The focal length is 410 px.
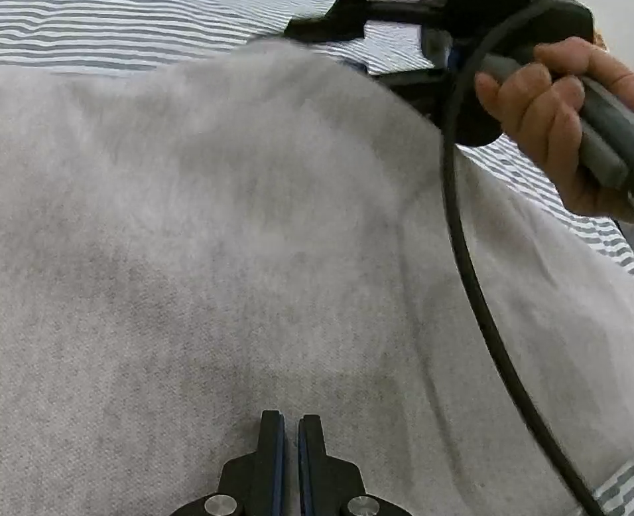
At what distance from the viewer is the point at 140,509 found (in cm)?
7.9

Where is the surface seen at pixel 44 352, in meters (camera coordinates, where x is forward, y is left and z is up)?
(0.092, 0.074, -0.023)

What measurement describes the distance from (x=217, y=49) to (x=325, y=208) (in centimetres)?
18.5

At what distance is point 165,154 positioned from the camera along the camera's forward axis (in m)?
0.154

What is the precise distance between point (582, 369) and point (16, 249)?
288mm

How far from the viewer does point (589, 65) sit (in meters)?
0.127

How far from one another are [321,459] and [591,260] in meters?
0.320

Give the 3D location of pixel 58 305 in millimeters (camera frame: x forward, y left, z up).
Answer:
(102, 75, -11)

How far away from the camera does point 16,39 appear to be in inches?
7.41

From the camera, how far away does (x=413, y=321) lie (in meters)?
0.161

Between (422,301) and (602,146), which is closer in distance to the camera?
(602,146)

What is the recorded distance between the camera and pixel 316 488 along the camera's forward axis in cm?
7.8

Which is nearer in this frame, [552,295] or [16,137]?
[16,137]

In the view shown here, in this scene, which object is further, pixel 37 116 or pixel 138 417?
pixel 37 116

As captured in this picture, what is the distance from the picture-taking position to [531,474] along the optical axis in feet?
0.474

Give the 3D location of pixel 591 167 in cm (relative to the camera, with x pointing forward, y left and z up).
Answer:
(12.4, -10.0, 3.7)

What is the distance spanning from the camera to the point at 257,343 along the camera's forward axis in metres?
0.125

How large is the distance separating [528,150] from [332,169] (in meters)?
0.085

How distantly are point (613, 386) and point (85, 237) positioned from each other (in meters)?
0.310

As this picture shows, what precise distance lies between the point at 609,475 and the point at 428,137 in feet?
0.725

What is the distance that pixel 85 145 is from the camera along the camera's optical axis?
0.140 m

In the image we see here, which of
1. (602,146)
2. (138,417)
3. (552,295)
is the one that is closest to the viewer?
(138,417)

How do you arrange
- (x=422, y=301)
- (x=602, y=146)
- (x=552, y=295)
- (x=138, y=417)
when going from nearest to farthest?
1. (x=138, y=417)
2. (x=602, y=146)
3. (x=422, y=301)
4. (x=552, y=295)
